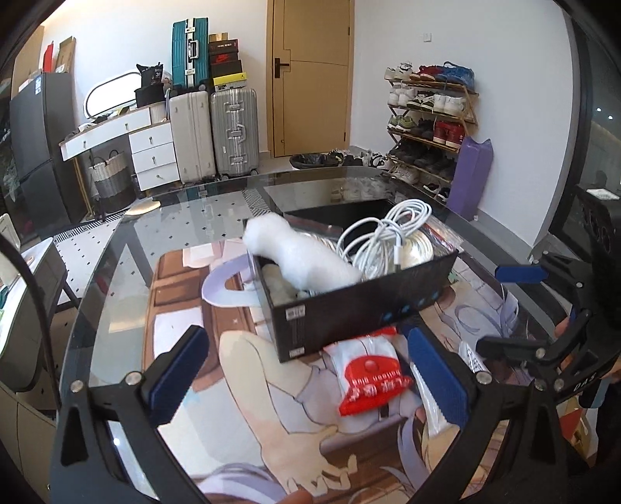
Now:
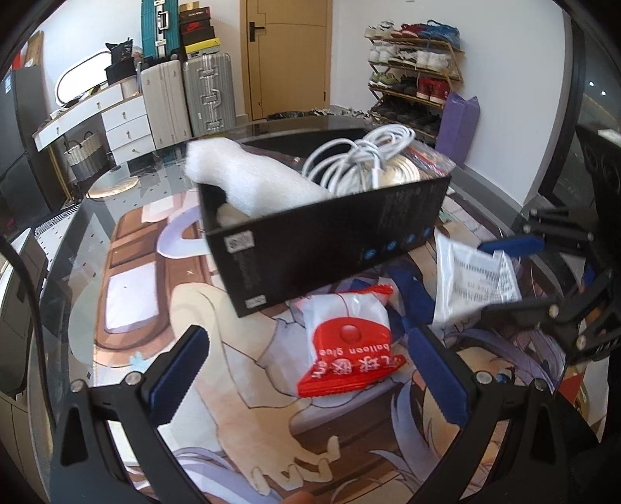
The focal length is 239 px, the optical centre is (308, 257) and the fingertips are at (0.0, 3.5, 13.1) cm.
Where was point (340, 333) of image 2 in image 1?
[364, 367]
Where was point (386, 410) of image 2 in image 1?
[393, 437]
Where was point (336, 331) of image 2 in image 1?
[361, 365]
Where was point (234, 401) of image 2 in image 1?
[276, 428]
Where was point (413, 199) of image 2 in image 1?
[425, 275]
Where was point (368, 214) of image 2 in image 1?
[389, 288]
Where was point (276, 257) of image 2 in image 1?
[318, 322]
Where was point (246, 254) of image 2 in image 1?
[298, 321]
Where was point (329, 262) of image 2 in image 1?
[356, 324]
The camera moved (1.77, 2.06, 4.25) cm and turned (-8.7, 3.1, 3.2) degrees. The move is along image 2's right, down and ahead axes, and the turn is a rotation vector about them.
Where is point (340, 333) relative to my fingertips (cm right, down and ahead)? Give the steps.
Same point in image 1: (364, 367)
Lens distortion: too large to triangulate
Depth by eye ≈ 12.5 cm
Right of the camera ≈ 1.7 cm
Down from the camera ≈ 4.2 cm
From the fingertips = (right, down, depth) − fingertips = (1.7, 4.2, 12.5) − (0.0, 3.5, 13.1) = (1.7, 0.7, -0.6) cm
Between the fingers? yes
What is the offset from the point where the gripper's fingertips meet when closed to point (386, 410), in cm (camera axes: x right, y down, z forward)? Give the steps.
Same point in image 1: (393, 437)
Lens distortion: too large to triangulate
Depth by eye ≈ 11.3 cm
Right of the camera ≈ 4.5 cm
Down from the camera ≈ 9.0 cm
From the fingertips = (right, down, depth) − fingertips = (4.5, 9.0, 11.3) − (0.0, 3.5, 13.1) = (4.5, 5.5, -1.8) cm
Between the fingers? no
